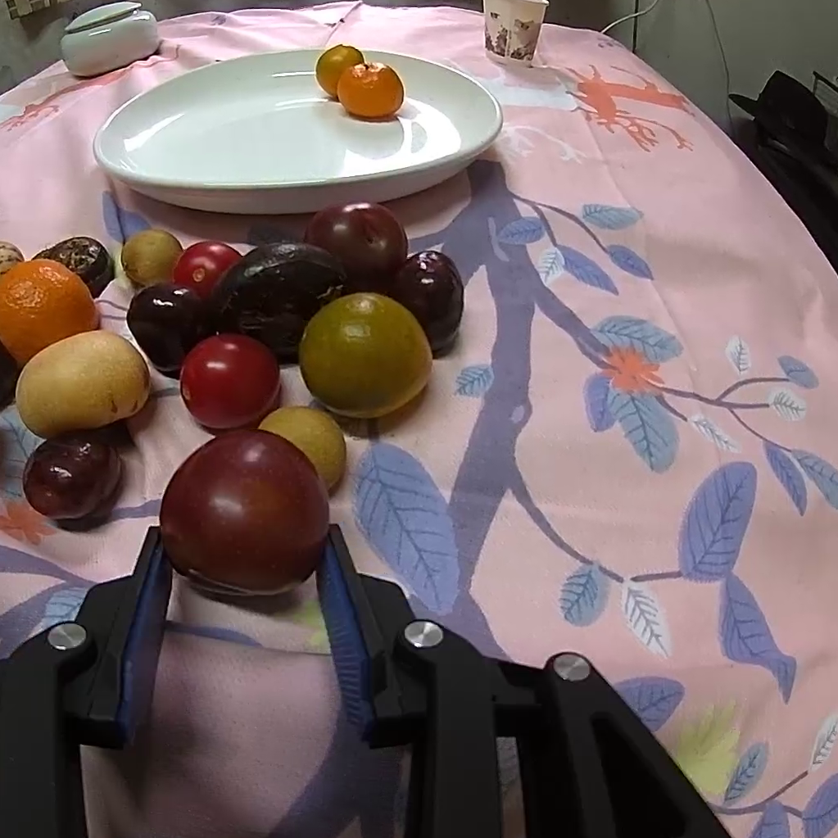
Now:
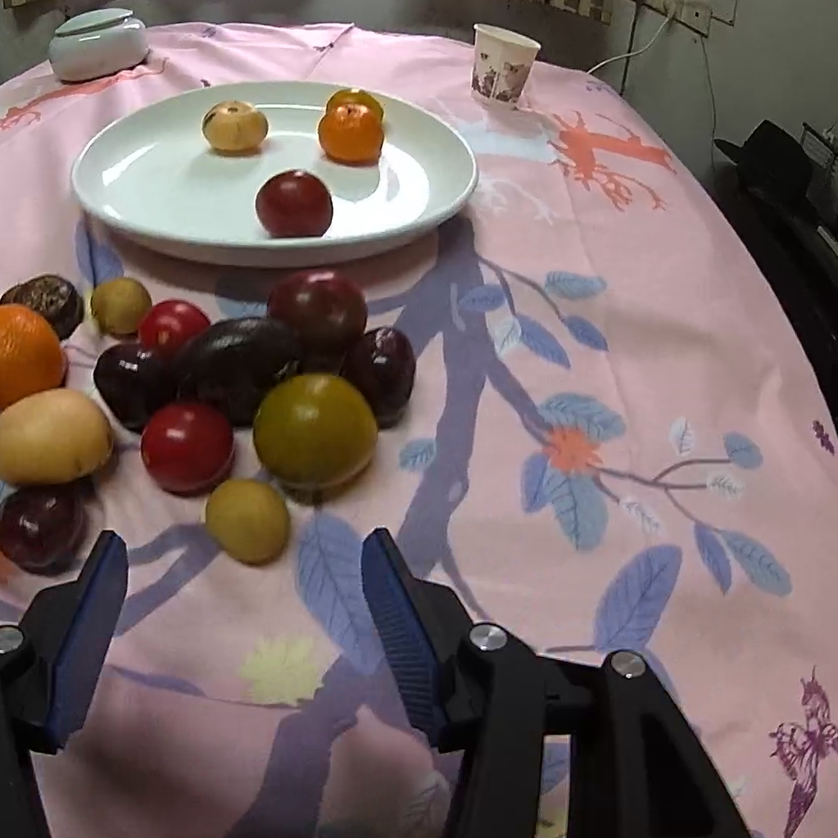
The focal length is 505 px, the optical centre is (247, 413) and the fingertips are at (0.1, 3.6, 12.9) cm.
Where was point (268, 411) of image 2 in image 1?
[314, 334]
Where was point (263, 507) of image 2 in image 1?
[316, 432]
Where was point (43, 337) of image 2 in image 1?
[72, 287]
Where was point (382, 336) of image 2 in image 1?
[426, 258]
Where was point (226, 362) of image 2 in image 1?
[266, 288]
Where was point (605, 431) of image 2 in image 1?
[662, 351]
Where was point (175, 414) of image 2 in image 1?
[215, 345]
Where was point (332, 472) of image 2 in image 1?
[386, 396]
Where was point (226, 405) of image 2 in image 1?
[268, 336]
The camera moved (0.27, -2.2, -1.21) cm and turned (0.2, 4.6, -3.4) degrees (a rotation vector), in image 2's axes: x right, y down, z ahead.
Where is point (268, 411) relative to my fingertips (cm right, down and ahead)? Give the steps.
Same point in image 1: (314, 334)
Lens distortion: small
Corrected for the turn = (314, 334) rotated by (-0.2, -4.6, 3.4) degrees = (278, 339)
Parallax in y = 339 − 411 = -72 px
Pixels from centre = 339 − 413 = -74 px
Depth = (focal length × move down − pixels from centre × move ahead) / parallax = (505 × (-2.2) − (-74) × (-1.21)) / (-72) = (-1111 − 89.54) / (-72) = -1200.54 / (-72) = 16.7 cm
Right of the camera = (x − centre x) × depth / focal length = (268 − 247) × 16.7 / 505 = 0.7 cm
Down from the camera = (y − centre y) × depth / focal length = (411 − 413) × 16.7 / 505 = -0.1 cm
Offset = (right, down, depth) − fingertips = (0.7, -0.1, 16.7) − (0.1, 3.6, 12.9) = (0.6, -3.7, 3.8) cm
Between the fingers? no
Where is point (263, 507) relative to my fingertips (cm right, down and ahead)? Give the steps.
Same point in image 1: (316, 432)
Lens distortion: small
Corrected for the turn = (316, 432) rotated by (-0.2, -4.6, 3.4) degrees = (274, 436)
Parallax in y = 436 − 507 = -71 px
Pixels from centre = 436 − 413 = 23 px
Depth = (focal length × move down − pixels from centre × move ahead) / parallax = (505 × (-2.2) − 23 × (-1.21)) / (-71) = (-1111 − (-27.83)) / (-71) = -1083.17 / (-71) = 15.3 cm
Right of the camera = (x − centre x) × depth / focal length = (263 − 247) × 15.3 / 505 = 0.5 cm
Down from the camera = (y − centre y) × depth / focal length = (507 − 413) × 15.3 / 505 = 2.8 cm
Offset = (right, down, depth) − fingertips = (0.5, 2.8, 15.3) − (0.1, 3.6, 12.9) = (0.4, -0.8, 2.4) cm
Between the fingers? no
